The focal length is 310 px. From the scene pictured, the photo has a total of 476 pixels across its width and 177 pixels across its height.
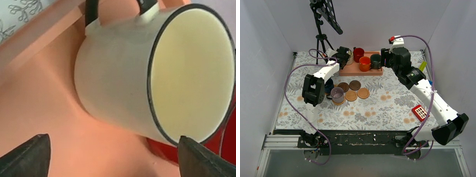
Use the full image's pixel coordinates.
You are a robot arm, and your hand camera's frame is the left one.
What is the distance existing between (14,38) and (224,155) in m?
0.209

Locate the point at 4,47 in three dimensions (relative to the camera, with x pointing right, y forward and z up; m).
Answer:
(-0.077, 0.209, 0.028)

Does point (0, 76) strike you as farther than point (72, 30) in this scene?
No

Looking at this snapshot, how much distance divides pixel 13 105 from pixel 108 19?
0.334 ft

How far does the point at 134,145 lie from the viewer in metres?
0.281

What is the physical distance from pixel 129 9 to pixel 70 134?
0.116m

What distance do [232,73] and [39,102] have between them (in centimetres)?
13.9

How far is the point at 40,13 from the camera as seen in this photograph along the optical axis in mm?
228

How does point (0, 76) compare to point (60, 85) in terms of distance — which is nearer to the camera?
point (0, 76)

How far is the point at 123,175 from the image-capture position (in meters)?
0.276

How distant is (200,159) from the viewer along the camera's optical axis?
0.112 meters

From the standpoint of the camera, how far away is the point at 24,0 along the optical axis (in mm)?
223

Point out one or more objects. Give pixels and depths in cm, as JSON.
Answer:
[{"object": "cream cup", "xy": [126, 85], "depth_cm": 17.8}]

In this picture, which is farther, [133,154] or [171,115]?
[133,154]

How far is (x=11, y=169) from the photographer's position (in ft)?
0.324

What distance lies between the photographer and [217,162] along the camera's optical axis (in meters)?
0.107

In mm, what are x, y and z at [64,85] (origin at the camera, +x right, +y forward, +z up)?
(-40, 232, 2)

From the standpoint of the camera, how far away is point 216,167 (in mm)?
101
